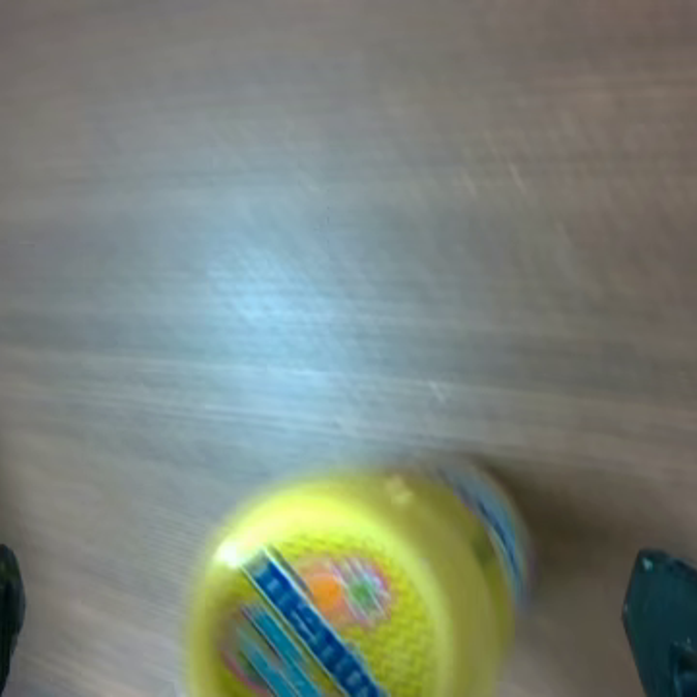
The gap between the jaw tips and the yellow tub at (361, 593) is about 0.013 m.
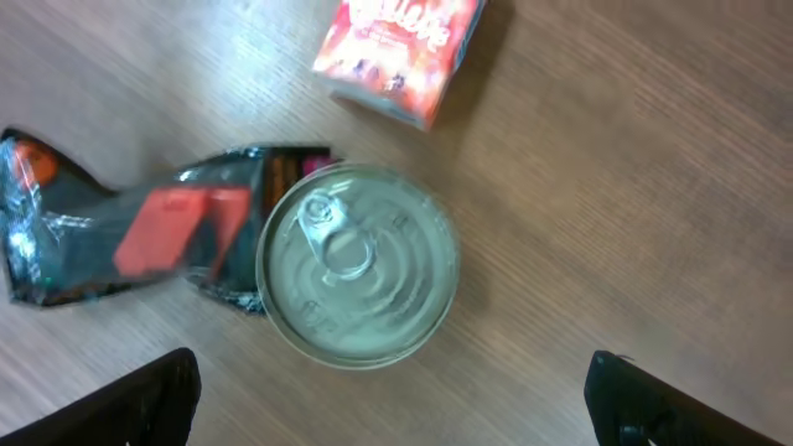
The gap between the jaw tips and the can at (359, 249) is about 0.063 m.
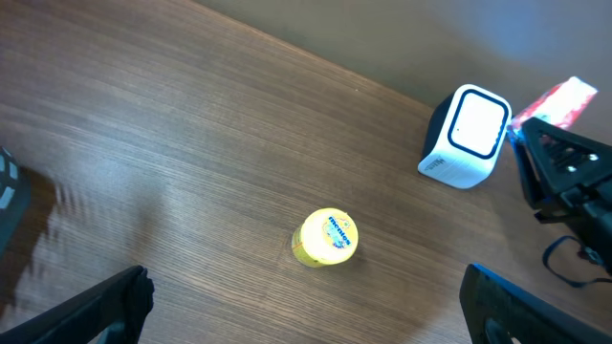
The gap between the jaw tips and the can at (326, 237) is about 0.209 m.
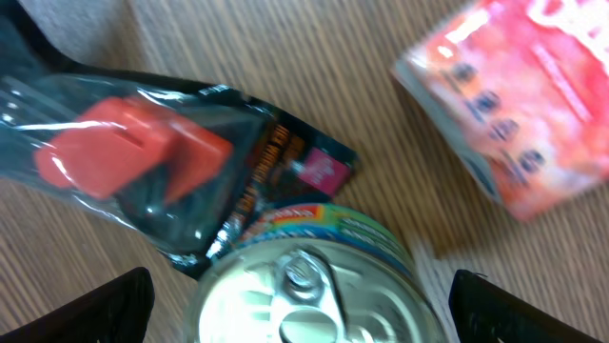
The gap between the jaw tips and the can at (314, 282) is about 0.021 m.
